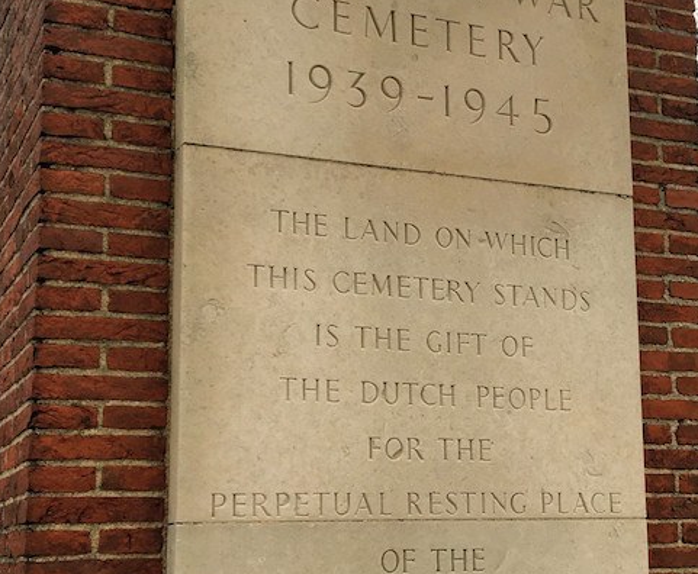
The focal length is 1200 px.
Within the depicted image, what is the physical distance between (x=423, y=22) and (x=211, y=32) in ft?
2.55

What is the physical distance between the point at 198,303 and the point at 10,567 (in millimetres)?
996

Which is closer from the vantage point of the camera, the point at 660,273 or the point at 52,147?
the point at 52,147

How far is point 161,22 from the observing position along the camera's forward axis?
156 inches

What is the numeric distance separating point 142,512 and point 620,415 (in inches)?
66.6

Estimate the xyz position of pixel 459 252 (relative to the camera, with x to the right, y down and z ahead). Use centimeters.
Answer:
(37, -12, 405)

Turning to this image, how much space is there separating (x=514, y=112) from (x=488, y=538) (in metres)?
1.50

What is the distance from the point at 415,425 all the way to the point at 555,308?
0.68 metres

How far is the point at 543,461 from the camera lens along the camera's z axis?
4061mm

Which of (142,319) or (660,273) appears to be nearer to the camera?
(142,319)

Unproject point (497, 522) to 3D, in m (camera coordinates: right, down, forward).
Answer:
(0.49, 0.78, 3.96)

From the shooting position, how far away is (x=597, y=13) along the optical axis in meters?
4.50

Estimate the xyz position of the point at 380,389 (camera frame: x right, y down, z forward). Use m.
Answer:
(0.10, 0.33, 3.88)

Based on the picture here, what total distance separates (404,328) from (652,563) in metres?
1.28

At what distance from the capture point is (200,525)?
3.58 meters

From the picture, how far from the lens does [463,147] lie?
13.6ft

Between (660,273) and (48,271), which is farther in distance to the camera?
(660,273)

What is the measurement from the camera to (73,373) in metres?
3.65

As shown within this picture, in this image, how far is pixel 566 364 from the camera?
4150 mm

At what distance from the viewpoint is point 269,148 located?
12.7ft

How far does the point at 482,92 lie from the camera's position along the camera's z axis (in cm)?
424
